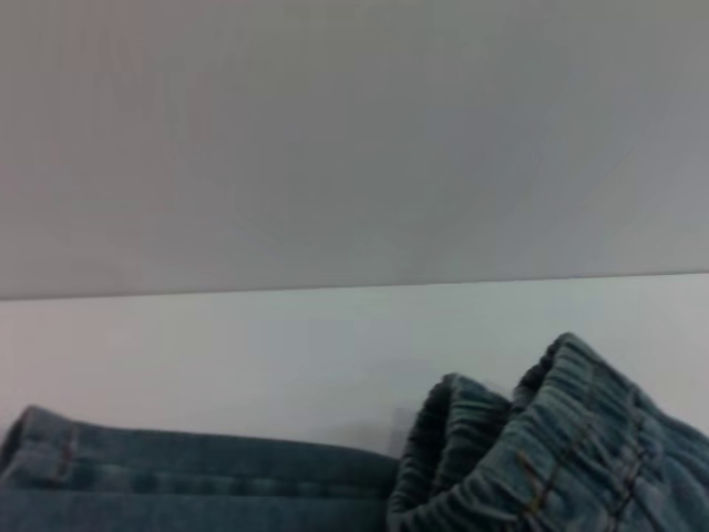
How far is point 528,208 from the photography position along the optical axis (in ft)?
1.346

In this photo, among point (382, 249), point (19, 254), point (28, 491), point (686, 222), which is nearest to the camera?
point (28, 491)

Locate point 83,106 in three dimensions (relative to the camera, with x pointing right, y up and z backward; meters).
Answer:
(-0.102, 0.063, -0.265)

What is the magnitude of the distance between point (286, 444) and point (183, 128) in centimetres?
13.8

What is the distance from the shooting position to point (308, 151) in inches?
12.56

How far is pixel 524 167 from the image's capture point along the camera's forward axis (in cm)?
38.5

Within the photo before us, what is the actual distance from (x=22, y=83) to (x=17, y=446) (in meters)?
0.132

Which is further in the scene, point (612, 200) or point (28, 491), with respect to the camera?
point (612, 200)

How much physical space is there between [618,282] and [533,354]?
14.2 centimetres

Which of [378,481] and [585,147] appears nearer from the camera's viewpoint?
[378,481]

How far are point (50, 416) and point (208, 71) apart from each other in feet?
0.486

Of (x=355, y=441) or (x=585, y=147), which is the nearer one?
(x=355, y=441)

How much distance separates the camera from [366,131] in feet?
1.066

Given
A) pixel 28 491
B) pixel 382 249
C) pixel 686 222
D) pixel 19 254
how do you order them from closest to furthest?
pixel 28 491, pixel 19 254, pixel 382 249, pixel 686 222

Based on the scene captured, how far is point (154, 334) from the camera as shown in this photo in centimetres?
31.6

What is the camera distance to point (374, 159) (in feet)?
1.108

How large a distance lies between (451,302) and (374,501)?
0.555 feet

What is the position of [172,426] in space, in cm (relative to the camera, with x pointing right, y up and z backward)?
(-7.1, -6.4, -27.7)

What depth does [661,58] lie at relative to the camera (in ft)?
1.214

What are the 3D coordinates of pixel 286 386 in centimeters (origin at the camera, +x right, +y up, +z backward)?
(-2.8, -5.5, -31.4)

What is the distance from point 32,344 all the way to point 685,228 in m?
0.435

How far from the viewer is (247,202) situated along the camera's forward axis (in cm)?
32.5

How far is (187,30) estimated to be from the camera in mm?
261
